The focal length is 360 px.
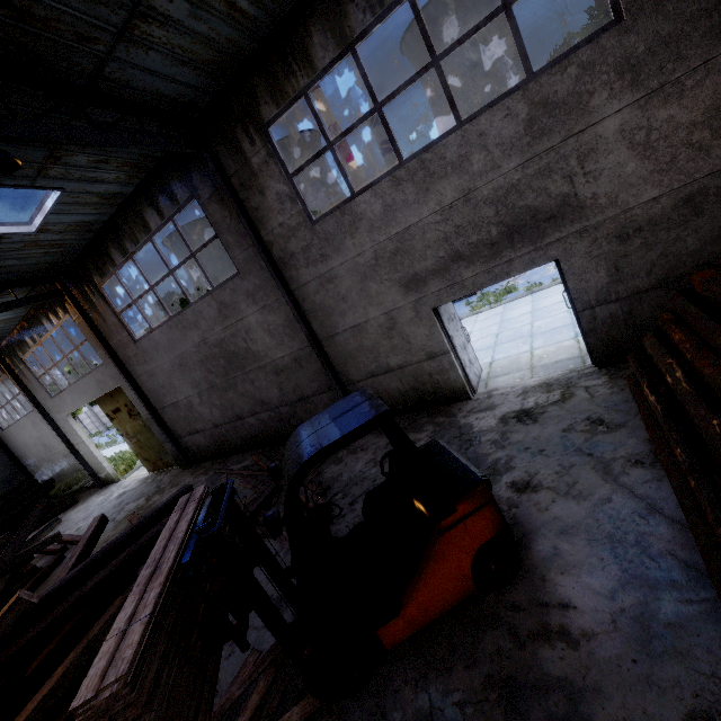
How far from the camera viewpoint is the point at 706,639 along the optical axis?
9.00ft

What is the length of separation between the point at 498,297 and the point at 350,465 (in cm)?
909

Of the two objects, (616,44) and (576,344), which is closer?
(616,44)

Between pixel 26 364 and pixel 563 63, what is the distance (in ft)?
68.7

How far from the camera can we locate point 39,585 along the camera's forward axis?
1020 cm

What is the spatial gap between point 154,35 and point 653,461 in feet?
30.0

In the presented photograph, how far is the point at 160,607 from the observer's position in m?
2.96

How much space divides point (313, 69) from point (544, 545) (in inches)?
318

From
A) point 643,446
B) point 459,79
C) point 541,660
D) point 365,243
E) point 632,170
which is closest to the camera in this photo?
point 541,660

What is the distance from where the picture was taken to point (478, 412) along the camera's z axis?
7262 mm

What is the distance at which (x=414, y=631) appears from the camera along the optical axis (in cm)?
364

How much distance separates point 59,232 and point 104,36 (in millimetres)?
6199

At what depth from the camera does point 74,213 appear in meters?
8.98

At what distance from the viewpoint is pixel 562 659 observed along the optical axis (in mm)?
3051

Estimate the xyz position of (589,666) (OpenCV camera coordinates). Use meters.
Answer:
(1.86, 2.48, 2.93)

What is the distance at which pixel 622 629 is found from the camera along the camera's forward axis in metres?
3.04

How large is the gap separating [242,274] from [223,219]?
51.2 inches

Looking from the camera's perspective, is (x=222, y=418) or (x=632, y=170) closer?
(x=632, y=170)

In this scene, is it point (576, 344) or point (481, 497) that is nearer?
point (481, 497)

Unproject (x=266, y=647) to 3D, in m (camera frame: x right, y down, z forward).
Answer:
(-1.20, 3.67, 4.61)

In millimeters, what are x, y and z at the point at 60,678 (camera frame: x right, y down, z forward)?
(-3930, 4166, 4719)

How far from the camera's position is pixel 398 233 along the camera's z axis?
6980 millimetres

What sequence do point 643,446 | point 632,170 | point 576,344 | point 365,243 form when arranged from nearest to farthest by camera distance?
1. point 643,446
2. point 632,170
3. point 365,243
4. point 576,344
